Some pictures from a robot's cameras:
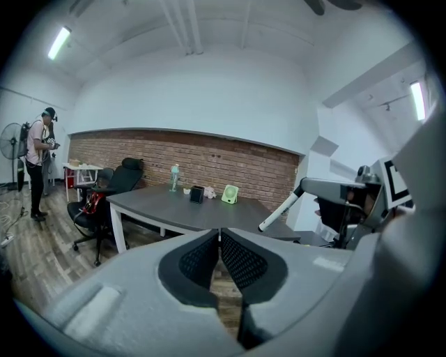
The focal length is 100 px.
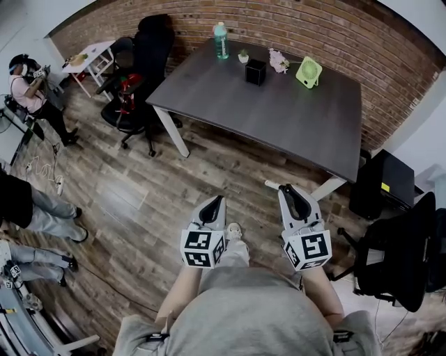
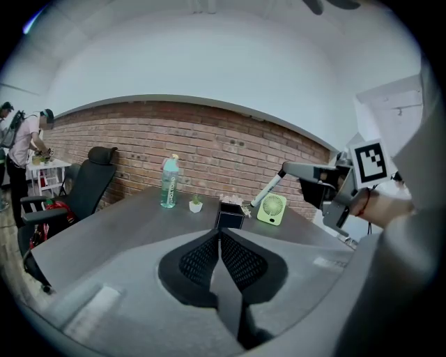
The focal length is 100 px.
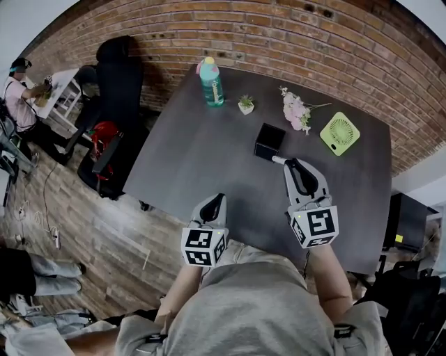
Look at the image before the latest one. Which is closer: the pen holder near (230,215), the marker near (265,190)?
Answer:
the marker
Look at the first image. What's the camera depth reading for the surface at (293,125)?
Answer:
approx. 1.118 metres
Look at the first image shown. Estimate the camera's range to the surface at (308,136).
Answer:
approx. 1.121 metres
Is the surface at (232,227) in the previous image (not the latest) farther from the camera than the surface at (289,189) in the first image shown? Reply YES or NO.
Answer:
NO
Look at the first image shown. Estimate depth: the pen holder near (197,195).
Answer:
approx. 0.816 metres
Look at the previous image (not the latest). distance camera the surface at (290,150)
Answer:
approx. 0.851 metres
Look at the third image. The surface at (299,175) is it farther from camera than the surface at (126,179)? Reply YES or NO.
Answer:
NO
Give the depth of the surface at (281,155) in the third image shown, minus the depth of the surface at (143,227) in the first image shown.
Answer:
-0.525 metres
